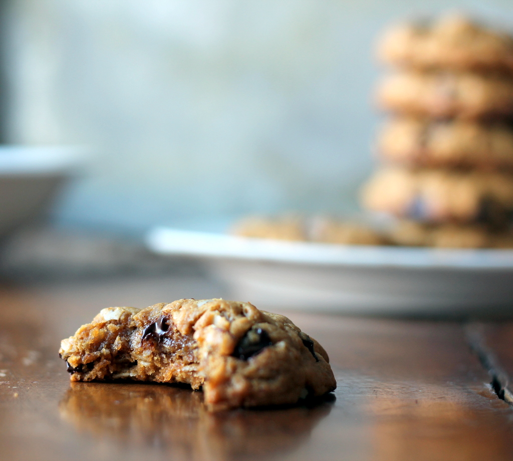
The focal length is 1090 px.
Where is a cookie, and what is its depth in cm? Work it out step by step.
Location: (202, 352)
Opposite edges: (63, 339), (327, 364)
Size in the image = √((327 − 63)² + (364 − 339)²) = 265 px
Real size ≈ 6.3 cm
Distance from the camera = focal length × real size / size in the image = 1090 × 6.3 / 265 = 25.9 cm
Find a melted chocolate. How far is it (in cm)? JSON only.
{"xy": [252, 343], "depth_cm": 25.0}
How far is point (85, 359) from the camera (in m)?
0.265
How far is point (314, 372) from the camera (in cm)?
25.4
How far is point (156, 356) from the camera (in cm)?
26.4
